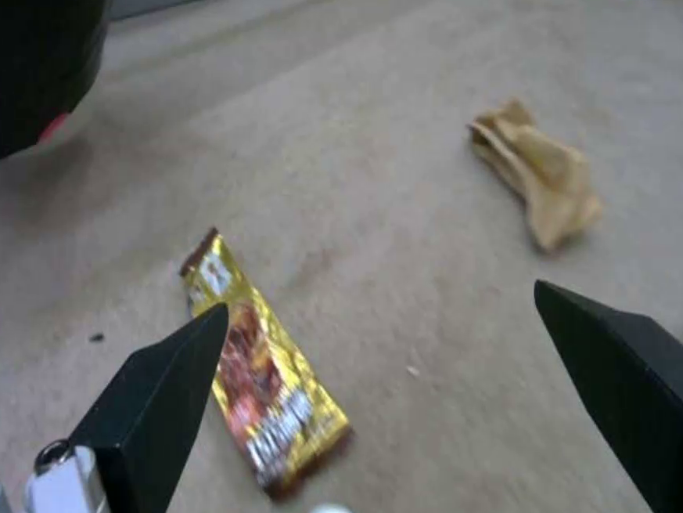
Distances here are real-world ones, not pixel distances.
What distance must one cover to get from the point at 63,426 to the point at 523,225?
461mm

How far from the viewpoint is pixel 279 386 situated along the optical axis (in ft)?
1.009

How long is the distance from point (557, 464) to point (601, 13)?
0.840 meters

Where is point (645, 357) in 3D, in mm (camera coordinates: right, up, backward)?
(66, -17, -81)

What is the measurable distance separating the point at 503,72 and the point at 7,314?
0.712 meters

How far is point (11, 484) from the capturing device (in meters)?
0.280

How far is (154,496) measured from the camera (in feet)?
0.260

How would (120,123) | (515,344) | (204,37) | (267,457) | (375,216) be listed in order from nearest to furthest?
(267,457), (515,344), (375,216), (120,123), (204,37)

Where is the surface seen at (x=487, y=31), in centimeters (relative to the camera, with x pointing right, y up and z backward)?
(28.9, 33.4, -75.5)

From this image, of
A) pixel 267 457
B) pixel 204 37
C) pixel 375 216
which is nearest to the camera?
pixel 267 457

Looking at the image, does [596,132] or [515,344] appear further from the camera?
[596,132]

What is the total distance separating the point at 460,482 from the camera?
0.277 meters

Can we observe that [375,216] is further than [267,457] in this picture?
Yes

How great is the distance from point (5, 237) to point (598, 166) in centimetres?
71.3

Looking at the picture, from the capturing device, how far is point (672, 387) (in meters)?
0.073

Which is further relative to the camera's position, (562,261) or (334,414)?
(562,261)

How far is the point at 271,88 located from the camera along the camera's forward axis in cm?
62.0

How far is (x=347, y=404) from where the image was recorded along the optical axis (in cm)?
31.2

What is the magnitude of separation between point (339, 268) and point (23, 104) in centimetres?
28.4

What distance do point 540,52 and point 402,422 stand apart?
634 mm

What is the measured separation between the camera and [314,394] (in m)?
0.305

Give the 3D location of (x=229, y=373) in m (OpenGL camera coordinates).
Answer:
(-0.091, -0.072, -0.316)

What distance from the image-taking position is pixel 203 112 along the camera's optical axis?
1.897ft
